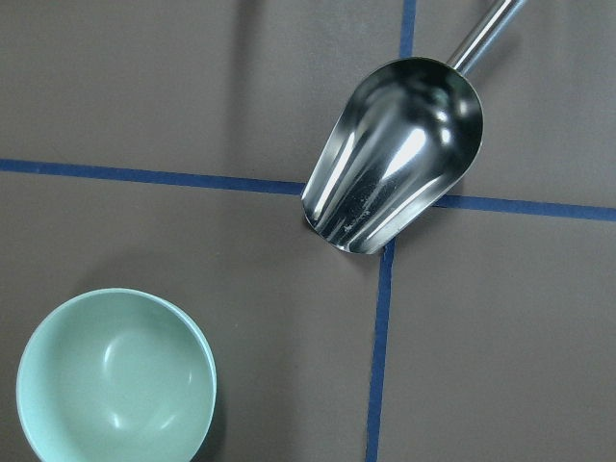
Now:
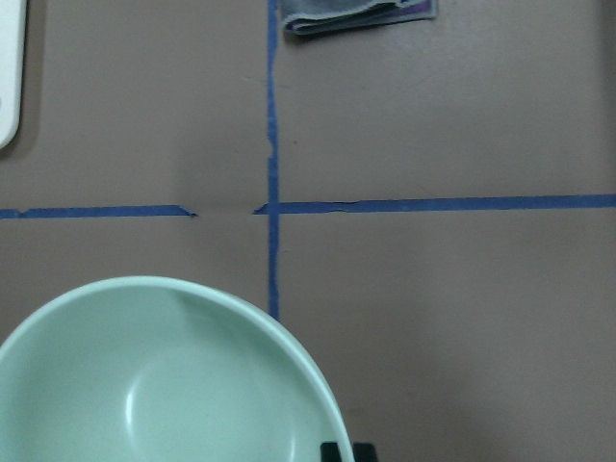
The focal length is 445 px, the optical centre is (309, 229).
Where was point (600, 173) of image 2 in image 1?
[215, 155]
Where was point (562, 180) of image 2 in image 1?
[182, 158]
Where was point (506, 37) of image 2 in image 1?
[151, 15]
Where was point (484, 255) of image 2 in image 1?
[105, 224]
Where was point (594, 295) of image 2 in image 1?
[196, 270]
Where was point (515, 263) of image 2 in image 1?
[131, 233]
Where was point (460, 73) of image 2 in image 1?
[105, 44]
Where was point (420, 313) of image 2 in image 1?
[39, 276]
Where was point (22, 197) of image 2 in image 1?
out of view
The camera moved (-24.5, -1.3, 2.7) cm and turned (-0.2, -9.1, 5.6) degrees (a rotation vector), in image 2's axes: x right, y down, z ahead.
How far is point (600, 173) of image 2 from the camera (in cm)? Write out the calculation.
Match in image 1: (215, 155)
Lens distortion: small
Corrected for the turn = (215, 155) rotated by (0.2, 9.1, -5.6) degrees = (280, 161)
Shift in x = 280 − 600 = -320 px
Pixels from centre = 280 − 309 = -29 px
Depth = (focal length × move right − pixels from centre × move ahead) / shift = (445 × (-24.5) − (-29) × 2.7) / (-320) = (-10902.5 − (-78.3)) / (-320) = -10824.2 / (-320) = 33.8 cm
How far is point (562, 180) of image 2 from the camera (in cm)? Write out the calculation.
Match in image 1: (182, 158)
Lens distortion: small
Corrected for the turn = (182, 158) rotated by (0.2, 9.1, -5.6) degrees = (249, 168)
Shift in x = 249 − 562 = -313 px
Pixels from centre = 249 − 309 = -60 px
Depth = (focal length × move right − pixels from centre × move ahead) / shift = (445 × (-24.5) − (-60) × 2.7) / (-313) = (-10902.5 − (-162)) / (-313) = -10740.5 / (-313) = 34.3 cm
